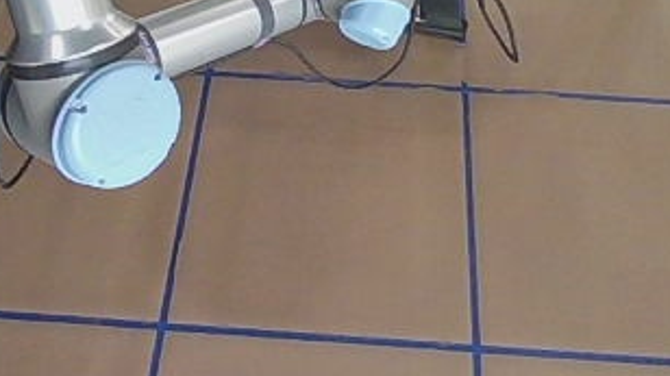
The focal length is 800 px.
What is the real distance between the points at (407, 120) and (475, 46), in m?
0.184
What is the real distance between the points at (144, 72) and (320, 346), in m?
0.487
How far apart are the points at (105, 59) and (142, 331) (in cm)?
47.7
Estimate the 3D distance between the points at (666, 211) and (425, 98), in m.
0.374
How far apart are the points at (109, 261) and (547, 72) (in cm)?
71.3
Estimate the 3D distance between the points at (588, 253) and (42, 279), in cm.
73.0
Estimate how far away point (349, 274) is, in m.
1.061
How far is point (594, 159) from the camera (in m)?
1.168
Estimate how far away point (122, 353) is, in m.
1.004
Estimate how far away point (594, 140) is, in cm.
118.7
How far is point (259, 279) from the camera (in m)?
1.061
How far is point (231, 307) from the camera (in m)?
1.036
